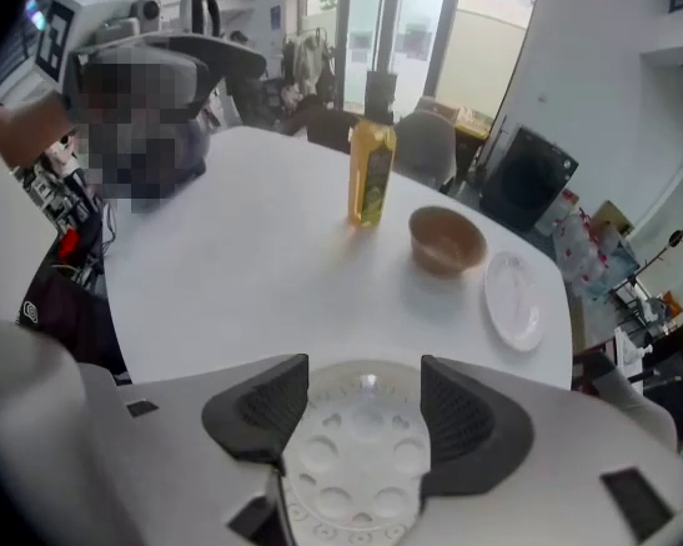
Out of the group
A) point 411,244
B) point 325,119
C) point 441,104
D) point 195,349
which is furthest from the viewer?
point 441,104

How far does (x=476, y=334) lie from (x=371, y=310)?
16.3 centimetres

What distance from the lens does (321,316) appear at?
0.249 m

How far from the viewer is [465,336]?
234mm

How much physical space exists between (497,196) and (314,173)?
6.720ft

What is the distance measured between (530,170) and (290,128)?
205.8 cm

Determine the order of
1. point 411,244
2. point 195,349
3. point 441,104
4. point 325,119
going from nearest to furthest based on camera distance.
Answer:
point 195,349, point 411,244, point 325,119, point 441,104

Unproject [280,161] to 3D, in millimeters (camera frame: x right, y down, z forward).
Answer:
(-166, -290, 451)

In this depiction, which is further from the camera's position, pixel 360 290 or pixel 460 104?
pixel 460 104

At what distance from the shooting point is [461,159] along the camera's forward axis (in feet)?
6.566

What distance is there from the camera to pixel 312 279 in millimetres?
277

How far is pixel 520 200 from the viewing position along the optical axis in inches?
52.72

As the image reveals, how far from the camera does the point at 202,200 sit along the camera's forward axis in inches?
14.68

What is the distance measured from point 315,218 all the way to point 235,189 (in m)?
0.223

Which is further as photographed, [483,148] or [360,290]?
[483,148]

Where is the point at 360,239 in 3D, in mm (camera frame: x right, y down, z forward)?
(31, -57, 315)

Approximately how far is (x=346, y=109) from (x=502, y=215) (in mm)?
3611

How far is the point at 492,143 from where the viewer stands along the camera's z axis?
1631 millimetres

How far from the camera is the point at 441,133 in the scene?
733mm

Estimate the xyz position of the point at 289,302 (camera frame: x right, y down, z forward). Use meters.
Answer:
(-0.072, 0.041, 0.257)

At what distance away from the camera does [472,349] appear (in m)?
0.224

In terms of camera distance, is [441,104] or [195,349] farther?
[441,104]

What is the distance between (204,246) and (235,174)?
0.236 m
